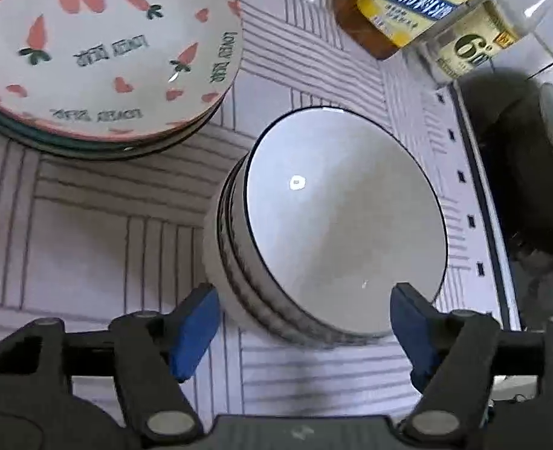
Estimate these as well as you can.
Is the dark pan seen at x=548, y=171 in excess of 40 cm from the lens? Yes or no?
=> yes
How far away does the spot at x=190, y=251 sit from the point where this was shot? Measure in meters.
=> about 0.254 m
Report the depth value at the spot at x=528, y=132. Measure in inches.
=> about 20.7 in
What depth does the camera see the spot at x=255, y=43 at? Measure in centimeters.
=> about 34.9 cm
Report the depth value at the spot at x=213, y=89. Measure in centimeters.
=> about 24.8 cm
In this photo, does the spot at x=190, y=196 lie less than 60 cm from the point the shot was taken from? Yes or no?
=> yes
